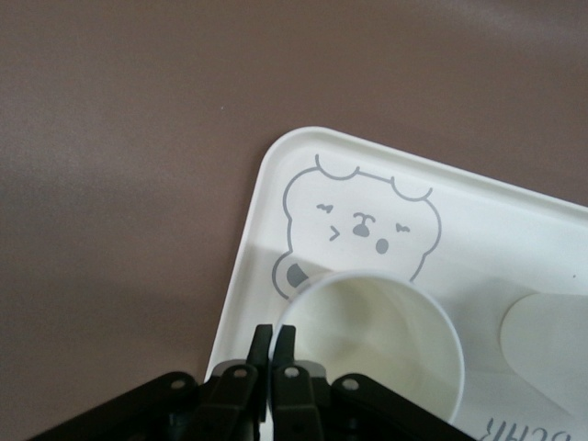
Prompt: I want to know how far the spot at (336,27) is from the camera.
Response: Looks like 22.5 cm.

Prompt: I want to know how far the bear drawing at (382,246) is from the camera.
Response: Looks like 22.1 cm.

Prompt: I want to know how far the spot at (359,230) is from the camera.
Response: Looks like 21.9 cm.

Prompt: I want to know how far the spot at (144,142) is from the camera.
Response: Looks like 20.9 cm.

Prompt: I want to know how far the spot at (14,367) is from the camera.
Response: Looks like 19.7 cm.

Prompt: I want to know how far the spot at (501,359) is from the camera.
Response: Looks like 22.9 cm.

